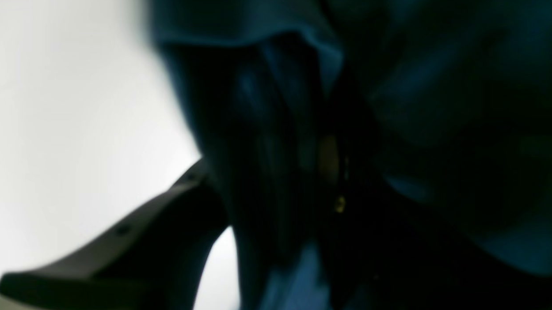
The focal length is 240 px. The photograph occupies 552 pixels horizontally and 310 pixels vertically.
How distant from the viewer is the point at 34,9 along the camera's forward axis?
0.150m

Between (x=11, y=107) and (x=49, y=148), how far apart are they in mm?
40

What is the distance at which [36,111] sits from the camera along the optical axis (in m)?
0.171

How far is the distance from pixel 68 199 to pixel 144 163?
82 millimetres

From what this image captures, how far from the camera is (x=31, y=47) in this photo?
0.158 meters

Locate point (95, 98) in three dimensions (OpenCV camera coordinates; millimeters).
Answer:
(-117, -37, 158)

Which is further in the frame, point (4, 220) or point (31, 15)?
point (4, 220)

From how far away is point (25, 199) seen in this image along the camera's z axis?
0.653 feet

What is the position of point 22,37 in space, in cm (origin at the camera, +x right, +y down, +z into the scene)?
(-16.6, -7.7, 15.8)

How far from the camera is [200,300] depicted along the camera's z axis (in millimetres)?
185

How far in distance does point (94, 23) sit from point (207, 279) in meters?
0.184

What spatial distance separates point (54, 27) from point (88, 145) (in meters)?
0.076

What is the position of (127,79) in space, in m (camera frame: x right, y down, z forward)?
(-0.092, -0.046, 0.150)

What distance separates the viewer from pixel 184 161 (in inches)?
6.13

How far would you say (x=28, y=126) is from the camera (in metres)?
0.177

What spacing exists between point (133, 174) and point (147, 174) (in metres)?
0.011

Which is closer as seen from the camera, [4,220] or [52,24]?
[52,24]

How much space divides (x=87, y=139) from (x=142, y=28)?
0.286 feet

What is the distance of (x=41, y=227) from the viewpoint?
0.671 ft

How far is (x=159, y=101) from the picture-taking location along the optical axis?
149 millimetres
